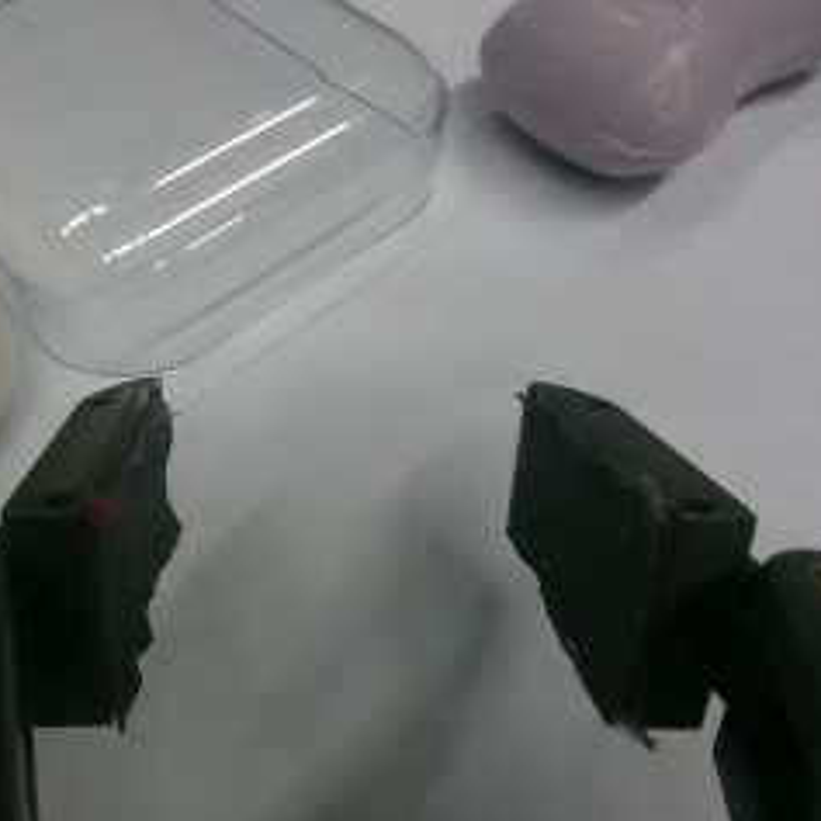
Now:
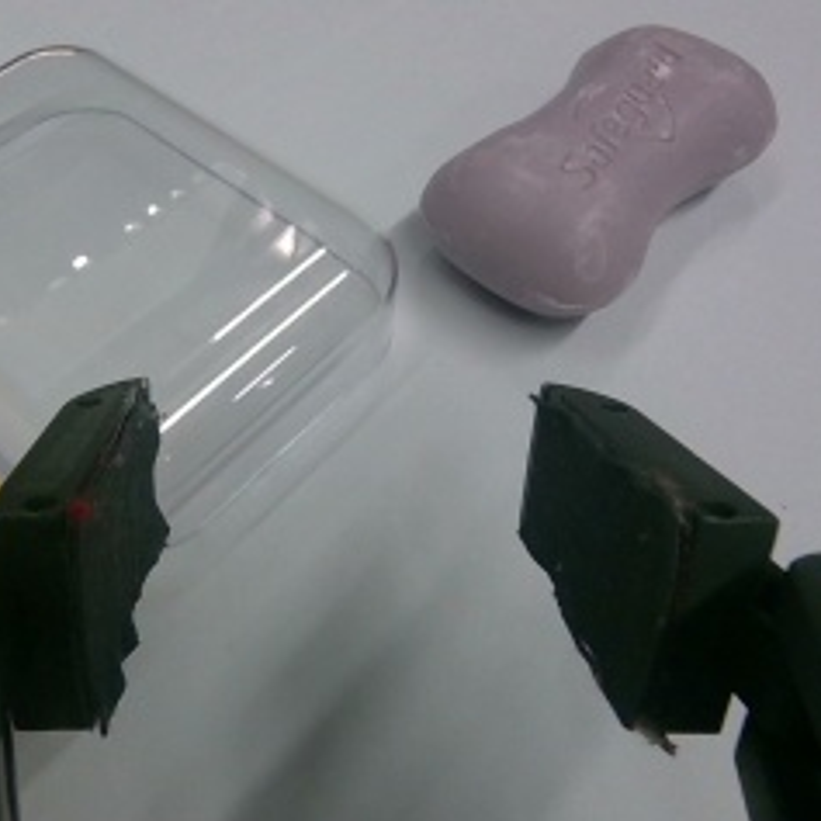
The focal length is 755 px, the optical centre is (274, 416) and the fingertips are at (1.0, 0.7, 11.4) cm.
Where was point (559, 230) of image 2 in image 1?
[638, 59]
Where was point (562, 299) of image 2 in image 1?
[633, 143]
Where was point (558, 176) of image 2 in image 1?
[641, 7]
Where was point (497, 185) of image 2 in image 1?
[569, 13]
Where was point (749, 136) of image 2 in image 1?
out of view
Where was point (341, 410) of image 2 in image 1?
[370, 253]
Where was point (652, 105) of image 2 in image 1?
out of view
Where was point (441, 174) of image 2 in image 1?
[511, 12]
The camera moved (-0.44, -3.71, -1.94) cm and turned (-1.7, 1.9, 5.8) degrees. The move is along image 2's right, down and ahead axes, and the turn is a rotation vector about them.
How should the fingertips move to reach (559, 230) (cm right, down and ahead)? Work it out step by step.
Same point in image 1: (638, 59)
Lens distortion: small
With the camera's turn undone = (638, 59) rotated by (1.7, -1.9, -5.8) degrees = (574, 3)
Shift in y = 3 - 230 = -227 px
Pixels from centre = 3 - 416 = -413 px
Depth = (focal length × move down - pixels from centre × move ahead) / shift = (755 × (-3.71) - (-413) × (-1.94)) / (-227) = (-2801.05 - 801.22) / (-227) = -3602.27 / (-227) = 15.9 cm
Right of the camera = (x - centre x) × depth / focal length = (559 - 274) × 15.9 / 755 = 6.0 cm
Down from the camera = (y - centre y) × depth / focal length = (230 - 416) × 15.9 / 755 = -3.9 cm
Offset = (right, down, depth) - fingertips = (6.0, -3.9, 15.9) - (1.0, 0.7, 11.4) = (5.0, -4.6, 4.5) cm
Between the fingers? no
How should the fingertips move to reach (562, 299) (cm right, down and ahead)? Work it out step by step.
Same point in image 1: (633, 143)
Lens distortion: small
With the camera's turn undone = (633, 143) rotated by (1.7, -1.9, -5.8) degrees = (577, 88)
Shift in y = 88 - 299 = -211 px
Pixels from centre = 88 - 416 = -328 px
Depth = (focal length × move down - pixels from centre × move ahead) / shift = (755 × (-3.71) - (-328) × (-1.94)) / (-211) = (-2801.05 - 636.32) / (-211) = -3437.37 / (-211) = 16.3 cm
Right of the camera = (x - centre x) × depth / focal length = (562 - 274) × 16.3 / 755 = 6.2 cm
Down from the camera = (y - centre y) × depth / focal length = (299 - 416) × 16.3 / 755 = -2.5 cm
Offset = (right, down, depth) - fingertips = (6.2, -2.5, 16.3) - (1.0, 0.7, 11.4) = (5.2, -3.2, 4.9) cm
Between the fingers? no
